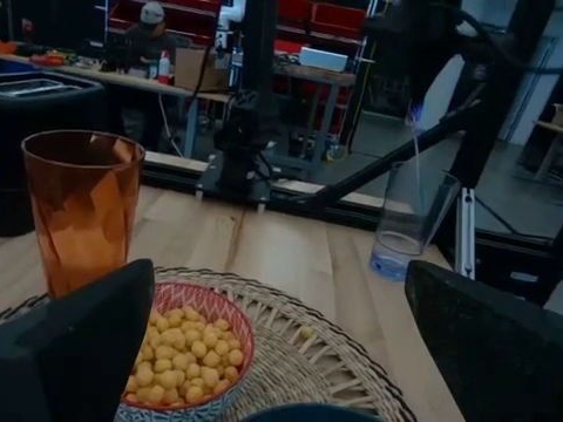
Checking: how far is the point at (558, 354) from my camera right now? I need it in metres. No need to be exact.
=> 0.06
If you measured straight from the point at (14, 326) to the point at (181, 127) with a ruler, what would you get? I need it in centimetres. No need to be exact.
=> 319
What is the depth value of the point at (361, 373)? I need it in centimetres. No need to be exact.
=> 35
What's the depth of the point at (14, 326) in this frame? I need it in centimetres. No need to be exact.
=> 6
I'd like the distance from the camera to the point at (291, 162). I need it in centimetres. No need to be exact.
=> 305
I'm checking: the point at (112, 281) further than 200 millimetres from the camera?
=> no
